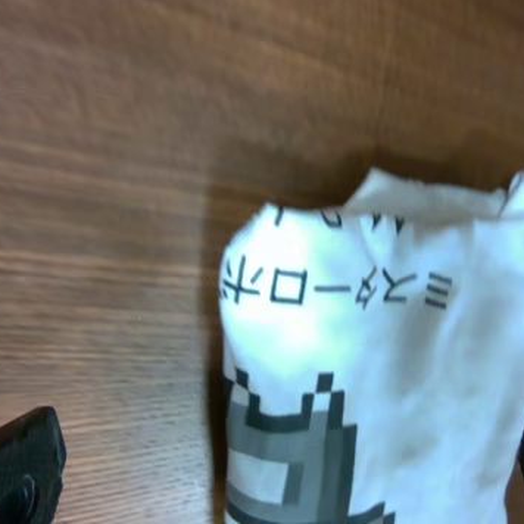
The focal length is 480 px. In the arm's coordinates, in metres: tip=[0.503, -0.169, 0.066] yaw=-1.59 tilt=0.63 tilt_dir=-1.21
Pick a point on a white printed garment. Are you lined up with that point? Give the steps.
White printed garment: at (401, 296)
Going straight down, the gripper lands at: (177, 324)
Offset right in the image: about 0.075 m
Offset up in the image: about 0.003 m
Image right, in the arm's axes = (cos(yaw), sin(yaw)) = (cos(-1.59), sin(-1.59)) = (-0.019, -1.000)
Image up, in the arm's axes = (-sin(yaw), cos(yaw)) = (1.000, -0.019)
Move = offset right * image right + offset up * image up = 0.075 * (-0.019, -1.000) + 0.003 * (1.000, -0.019) = (0.002, -0.075) m
Goal = tip + move = (0.503, -0.169) + (0.002, -0.075) = (0.505, -0.244) m
Length of the move = sqrt(0.002^2 + (-0.075)^2) = 0.075 m
Lined up (within 0.02 m)? 0.075 >= 0.02, so no
